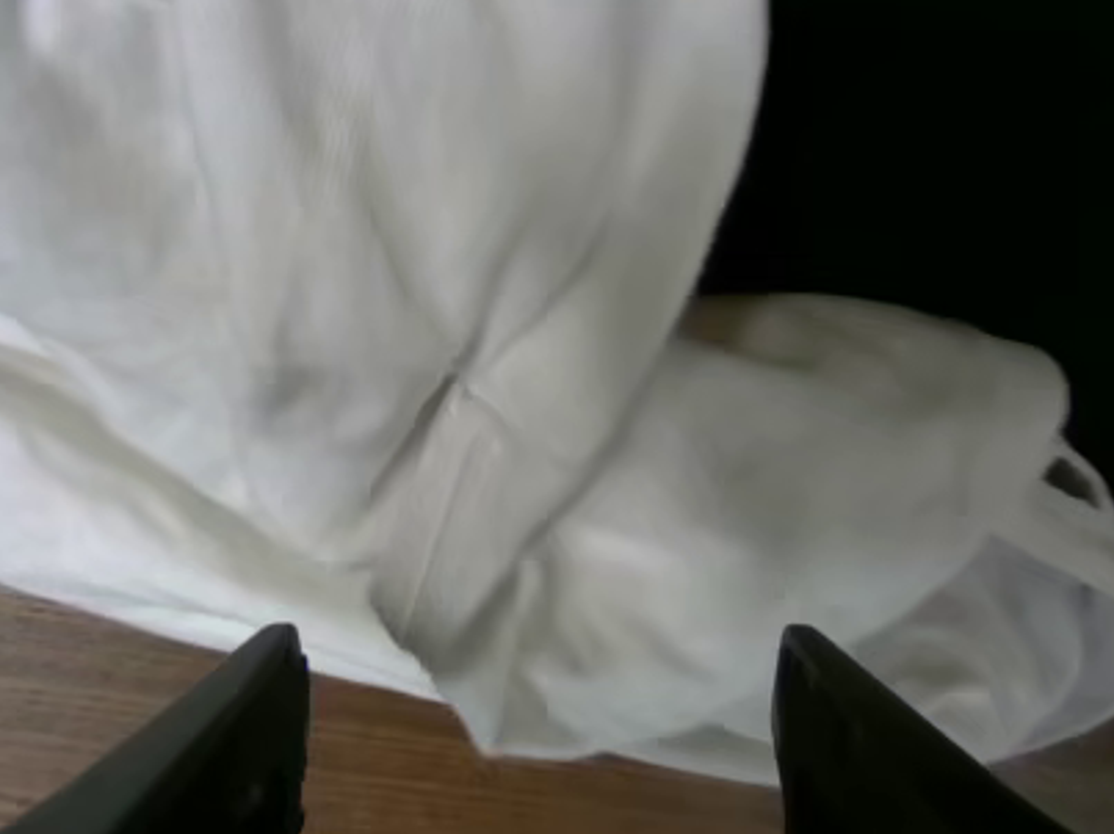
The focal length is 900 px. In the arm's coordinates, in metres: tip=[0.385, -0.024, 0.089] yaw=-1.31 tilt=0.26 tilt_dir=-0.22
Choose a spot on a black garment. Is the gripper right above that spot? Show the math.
Black garment: pixel (1073, 89)
Spot straight below the gripper: (510, 521)
Offset right in the image ≈ 0.121 m
Offset up in the image ≈ 0.068 m
Image right, in the arm's axes = (cos(yaw), sin(yaw)) = (cos(-1.31), sin(-1.31)) = (0.258, -0.966)
Image up, in the arm's axes = (-sin(yaw), cos(yaw)) = (0.966, 0.258)
Move = offset right · image right + offset up · image up = 0.121 · (0.258, -0.966) + 0.068 · (0.966, 0.258) = (0.097, -0.099) m
Goal = tip + move = (0.385, -0.024) + (0.097, -0.099) = (0.482, -0.123) m
Distance to move = √(0.097² + (-0.099)²) = 0.139 m
Lined up (within 0.02 m)? 0.139 ≥ 0.02, so no
